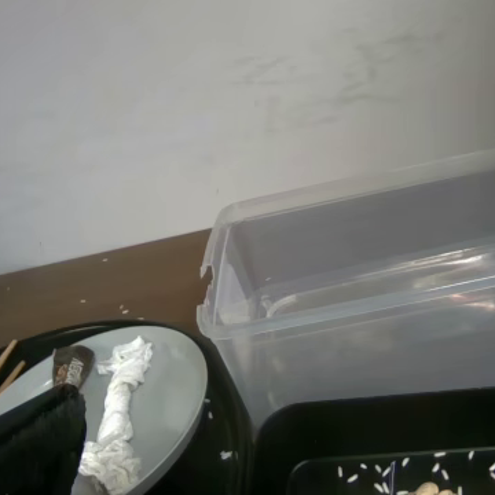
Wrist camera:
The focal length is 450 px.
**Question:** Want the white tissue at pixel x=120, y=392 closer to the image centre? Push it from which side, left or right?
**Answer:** left

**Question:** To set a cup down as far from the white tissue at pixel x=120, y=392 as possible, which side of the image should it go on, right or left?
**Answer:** right

